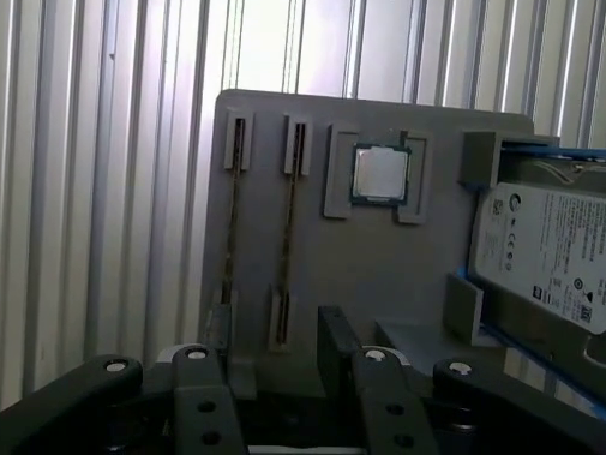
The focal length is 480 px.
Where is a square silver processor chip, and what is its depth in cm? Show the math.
Position in the image: (378, 163)
Endpoints: (380, 145), (380, 203)
Size in pixels = 203 - 145 = 58 px
True size ≈ 3.6 cm
Depth = focal length × true size / size in pixels = 480 × 3.6 / 58 = 29.8 cm
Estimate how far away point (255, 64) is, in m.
0.305
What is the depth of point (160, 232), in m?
0.312
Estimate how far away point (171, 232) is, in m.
0.312
